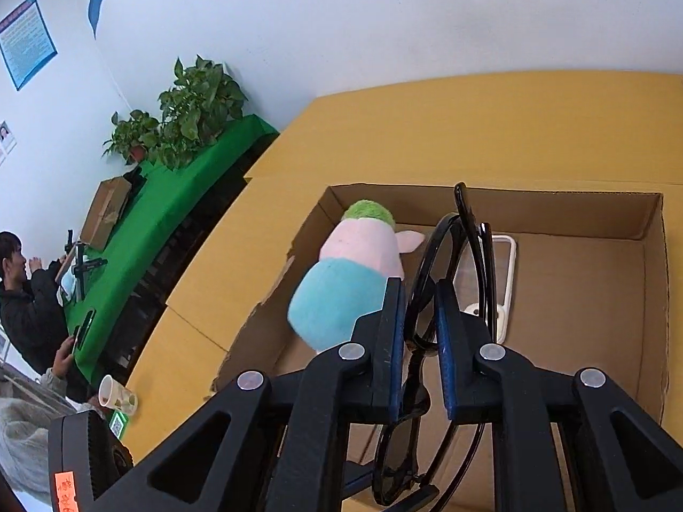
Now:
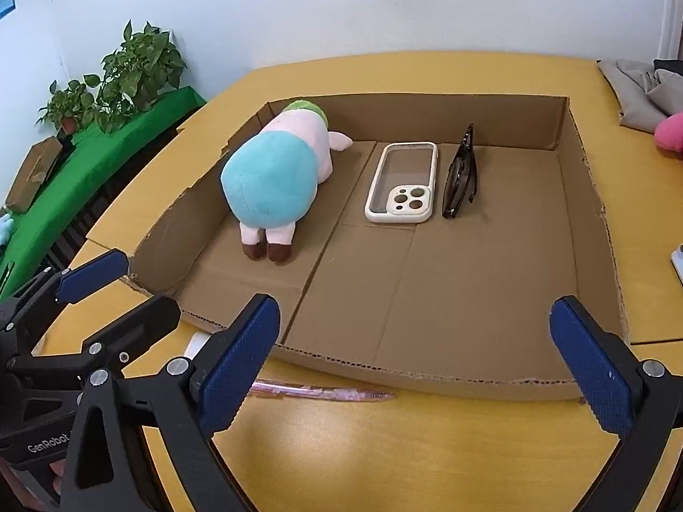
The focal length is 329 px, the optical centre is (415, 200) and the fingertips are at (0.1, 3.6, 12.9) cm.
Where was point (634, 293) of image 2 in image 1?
out of view
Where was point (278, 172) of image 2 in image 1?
[344, 319]
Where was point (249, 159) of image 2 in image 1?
[315, 307]
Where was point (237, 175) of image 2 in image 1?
[306, 323]
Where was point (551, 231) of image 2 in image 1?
[622, 355]
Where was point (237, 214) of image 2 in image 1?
[308, 343]
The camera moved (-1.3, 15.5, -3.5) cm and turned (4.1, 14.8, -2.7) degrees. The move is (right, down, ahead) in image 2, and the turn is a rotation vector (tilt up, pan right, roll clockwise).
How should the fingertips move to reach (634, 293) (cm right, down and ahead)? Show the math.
In image 1: out of view, so can't triangulate
Estimated depth ≈ 25.6 cm
Right of the camera ≈ 21.2 cm
Down from the camera ≈ 8.9 cm
From the fingertips = (right, down, depth) - fingertips = (21.2, 8.9, 25.6) - (0.1, 3.6, 12.9) = (21.1, 5.3, 12.7) cm
Is that point where the fingertips would close? no
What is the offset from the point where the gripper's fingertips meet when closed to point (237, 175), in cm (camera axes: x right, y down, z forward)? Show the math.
In image 1: (306, 323)
Lens distortion: too large to triangulate
Estimated depth ≈ 28.4 cm
Right of the camera ≈ -17.1 cm
Down from the camera ≈ -2.5 cm
From the fingertips = (right, down, depth) - fingertips = (-17.1, -2.5, 28.4) - (0.1, 3.6, 12.9) = (-17.2, -6.1, 15.5) cm
Is that point where the fingertips would close? no
